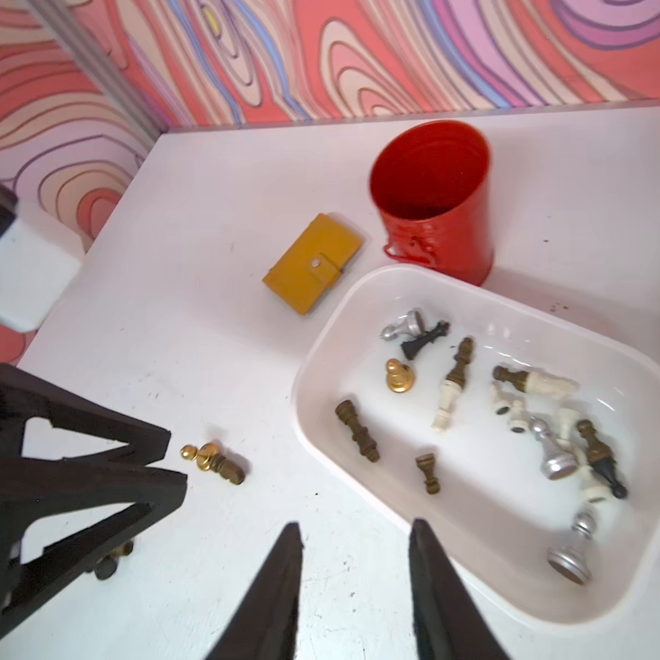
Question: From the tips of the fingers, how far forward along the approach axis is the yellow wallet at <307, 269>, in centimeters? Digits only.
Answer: 34.1

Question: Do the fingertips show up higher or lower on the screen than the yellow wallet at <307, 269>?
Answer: lower

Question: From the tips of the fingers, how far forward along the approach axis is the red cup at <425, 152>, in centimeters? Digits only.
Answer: 29.1

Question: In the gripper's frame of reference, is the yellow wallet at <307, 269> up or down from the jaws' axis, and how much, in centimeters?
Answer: down by 4.3

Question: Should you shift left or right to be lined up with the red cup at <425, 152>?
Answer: right

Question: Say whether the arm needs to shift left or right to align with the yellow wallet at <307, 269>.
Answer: left

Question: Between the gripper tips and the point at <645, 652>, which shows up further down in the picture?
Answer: the point at <645, 652>

